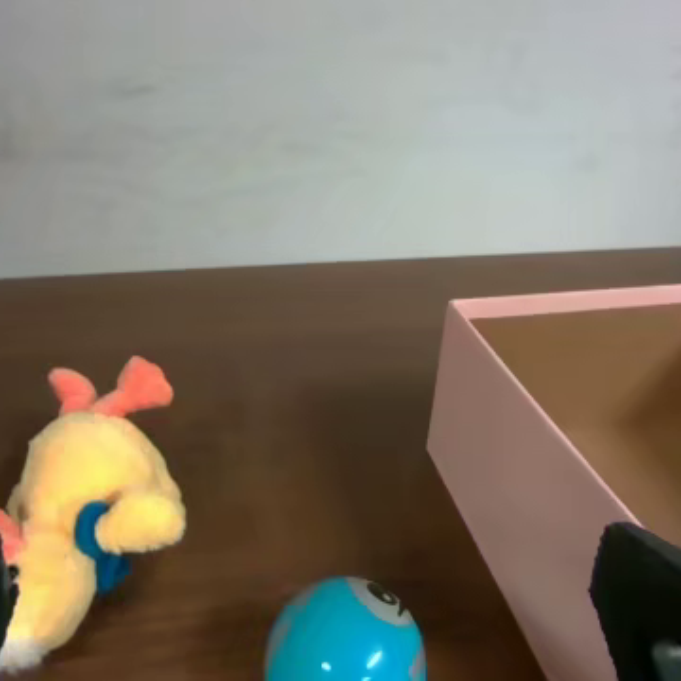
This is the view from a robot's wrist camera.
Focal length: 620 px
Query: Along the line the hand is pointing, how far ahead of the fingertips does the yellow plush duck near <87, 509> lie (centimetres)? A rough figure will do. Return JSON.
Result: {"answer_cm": 13}
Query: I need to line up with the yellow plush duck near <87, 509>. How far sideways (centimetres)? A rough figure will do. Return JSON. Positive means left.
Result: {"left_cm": 10}
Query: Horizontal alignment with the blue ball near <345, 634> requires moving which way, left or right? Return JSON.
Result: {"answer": "right"}
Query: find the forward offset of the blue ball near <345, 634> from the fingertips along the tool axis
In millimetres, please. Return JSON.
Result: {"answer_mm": 72}
